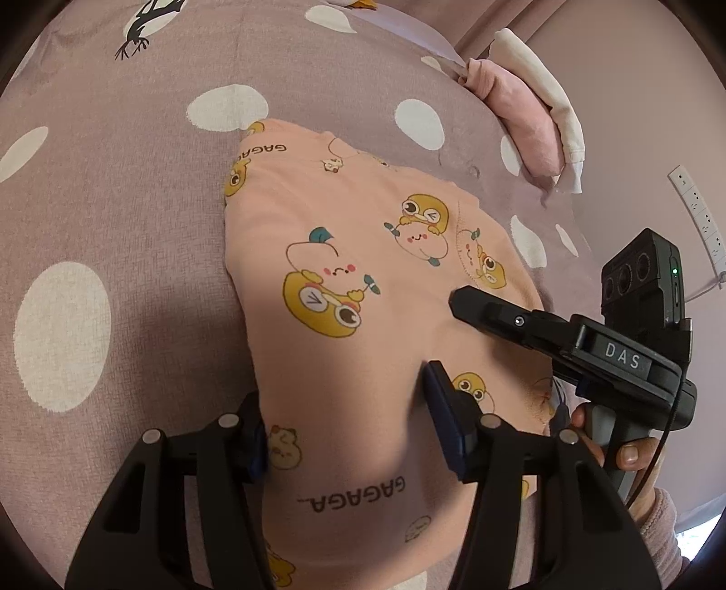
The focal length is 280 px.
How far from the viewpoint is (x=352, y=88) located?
22.0 centimetres

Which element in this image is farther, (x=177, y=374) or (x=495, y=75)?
(x=495, y=75)

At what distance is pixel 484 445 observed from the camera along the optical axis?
0.068 meters

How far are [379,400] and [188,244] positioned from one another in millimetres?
111

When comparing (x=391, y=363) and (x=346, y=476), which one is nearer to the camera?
(x=346, y=476)

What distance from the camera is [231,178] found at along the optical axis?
12.0 cm

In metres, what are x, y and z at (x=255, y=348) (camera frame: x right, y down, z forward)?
(-0.037, 0.018, 0.090)

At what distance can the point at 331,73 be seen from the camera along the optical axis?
207mm

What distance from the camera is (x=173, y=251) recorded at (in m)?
0.109

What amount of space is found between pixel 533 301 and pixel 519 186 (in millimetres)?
265

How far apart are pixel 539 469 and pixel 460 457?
0.026 metres

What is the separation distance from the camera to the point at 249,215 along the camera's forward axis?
109 millimetres

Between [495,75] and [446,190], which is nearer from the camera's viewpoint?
[446,190]

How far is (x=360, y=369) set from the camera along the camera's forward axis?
0.321 ft

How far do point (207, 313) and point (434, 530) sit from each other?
13.3 cm

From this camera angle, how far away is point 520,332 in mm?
125

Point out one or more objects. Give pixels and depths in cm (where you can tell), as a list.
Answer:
- peach garment [359,318]: 10.8 cm
- spotted bed cover [114,191]

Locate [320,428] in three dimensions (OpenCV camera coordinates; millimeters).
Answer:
(-14, 43, 83)
